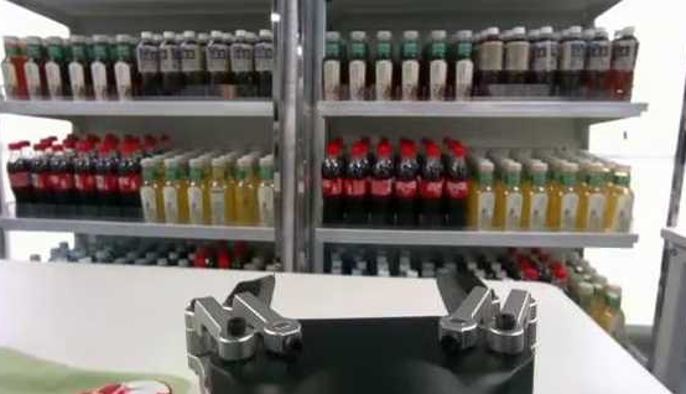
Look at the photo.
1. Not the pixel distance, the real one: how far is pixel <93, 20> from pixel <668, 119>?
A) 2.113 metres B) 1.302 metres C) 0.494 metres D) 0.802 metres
A)
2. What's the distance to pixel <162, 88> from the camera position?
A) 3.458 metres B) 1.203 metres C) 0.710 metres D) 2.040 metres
B)
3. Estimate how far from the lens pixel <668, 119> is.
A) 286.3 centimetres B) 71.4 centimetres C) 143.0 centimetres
C)
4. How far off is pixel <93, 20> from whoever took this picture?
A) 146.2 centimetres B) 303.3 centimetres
A)
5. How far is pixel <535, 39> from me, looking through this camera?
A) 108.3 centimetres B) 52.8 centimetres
A)
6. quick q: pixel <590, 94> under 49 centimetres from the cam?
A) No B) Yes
A)
